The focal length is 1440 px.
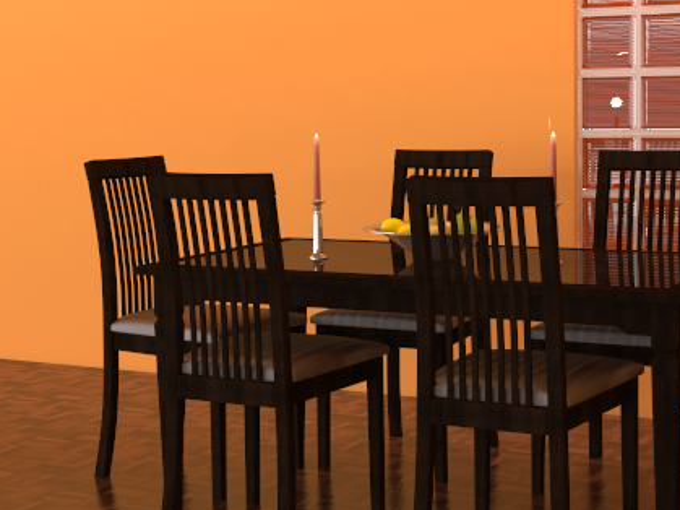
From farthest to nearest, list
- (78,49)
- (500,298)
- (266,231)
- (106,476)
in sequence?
(78,49) → (106,476) → (266,231) → (500,298)

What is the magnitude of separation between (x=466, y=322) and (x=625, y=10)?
111cm

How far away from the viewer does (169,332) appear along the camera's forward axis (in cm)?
301

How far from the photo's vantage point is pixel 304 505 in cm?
337

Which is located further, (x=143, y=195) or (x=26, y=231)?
(x=26, y=231)

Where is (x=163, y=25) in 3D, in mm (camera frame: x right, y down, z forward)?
(-602, -781, 4862)

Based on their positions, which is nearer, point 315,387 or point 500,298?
point 500,298

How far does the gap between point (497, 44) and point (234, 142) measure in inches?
38.6

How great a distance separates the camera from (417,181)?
2647 millimetres

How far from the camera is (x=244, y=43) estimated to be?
15.5 feet

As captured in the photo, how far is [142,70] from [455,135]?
1184 mm

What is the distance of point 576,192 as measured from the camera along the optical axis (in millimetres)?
4271

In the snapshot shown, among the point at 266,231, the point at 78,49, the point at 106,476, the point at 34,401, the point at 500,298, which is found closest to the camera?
the point at 500,298

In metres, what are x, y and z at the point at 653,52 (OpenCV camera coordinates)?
(0.90, -0.58, 4.12)

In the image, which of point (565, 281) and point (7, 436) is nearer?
point (565, 281)

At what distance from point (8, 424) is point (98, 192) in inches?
39.8

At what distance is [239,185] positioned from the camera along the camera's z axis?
283 cm

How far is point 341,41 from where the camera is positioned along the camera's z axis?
14.9ft

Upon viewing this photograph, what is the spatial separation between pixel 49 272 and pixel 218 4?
3.90ft

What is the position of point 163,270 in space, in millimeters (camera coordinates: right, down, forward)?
(-367, 32, 2983)

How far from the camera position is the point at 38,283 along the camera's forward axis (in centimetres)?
522

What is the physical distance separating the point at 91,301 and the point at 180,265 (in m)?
1.96

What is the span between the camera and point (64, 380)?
16.1 feet
